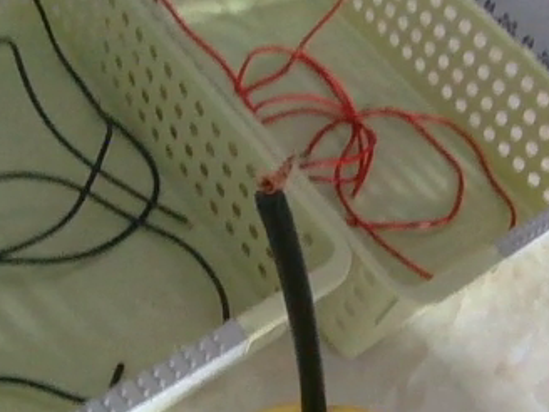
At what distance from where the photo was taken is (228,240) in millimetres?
355

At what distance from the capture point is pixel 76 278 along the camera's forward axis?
0.333m

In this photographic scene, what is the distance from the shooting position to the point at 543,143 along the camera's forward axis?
0.418 m

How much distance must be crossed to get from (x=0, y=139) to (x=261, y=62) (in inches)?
7.24

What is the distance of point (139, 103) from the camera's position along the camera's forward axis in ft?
1.243

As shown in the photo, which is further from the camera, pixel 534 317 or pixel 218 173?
pixel 534 317

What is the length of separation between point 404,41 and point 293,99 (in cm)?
10.0

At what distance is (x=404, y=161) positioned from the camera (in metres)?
0.442

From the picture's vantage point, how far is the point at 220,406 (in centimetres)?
31.6

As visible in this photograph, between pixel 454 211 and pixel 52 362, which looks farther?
pixel 454 211

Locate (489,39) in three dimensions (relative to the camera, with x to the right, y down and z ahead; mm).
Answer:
(143, -110, 428)

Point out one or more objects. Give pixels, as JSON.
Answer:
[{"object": "black cable", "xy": [295, 282]}]

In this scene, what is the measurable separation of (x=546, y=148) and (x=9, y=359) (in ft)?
1.100

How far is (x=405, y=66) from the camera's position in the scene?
488 millimetres

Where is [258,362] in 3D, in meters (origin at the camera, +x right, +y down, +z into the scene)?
(-0.008, 0.079, 0.334)

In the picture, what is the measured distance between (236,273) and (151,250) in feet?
0.154

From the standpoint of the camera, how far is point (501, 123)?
0.441 meters

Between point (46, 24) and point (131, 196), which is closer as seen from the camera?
point (131, 196)
